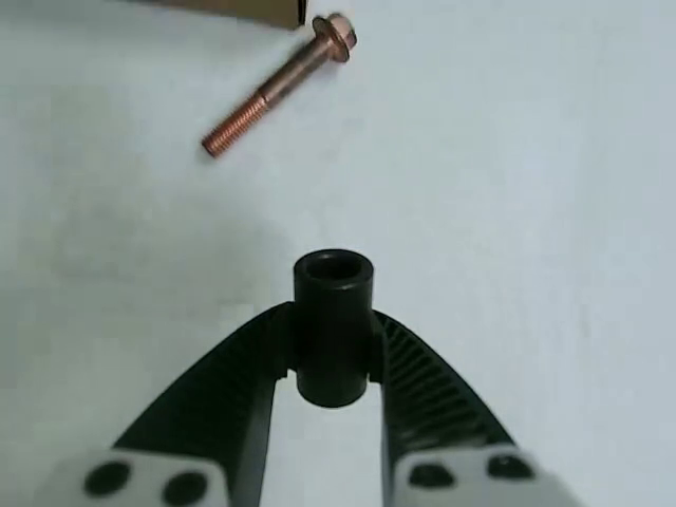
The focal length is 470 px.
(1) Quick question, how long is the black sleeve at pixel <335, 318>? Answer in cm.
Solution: Around 4.2 centimetres long.
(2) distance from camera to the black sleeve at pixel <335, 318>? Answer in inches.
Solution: About 4.5 inches from the camera.
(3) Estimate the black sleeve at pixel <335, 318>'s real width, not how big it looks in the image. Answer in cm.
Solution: That'd be about 2.2 centimetres.
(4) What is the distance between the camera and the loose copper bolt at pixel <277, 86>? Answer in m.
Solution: About 0.189 metres.
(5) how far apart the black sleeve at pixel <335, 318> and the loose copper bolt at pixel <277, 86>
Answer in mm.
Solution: 113 millimetres or so.
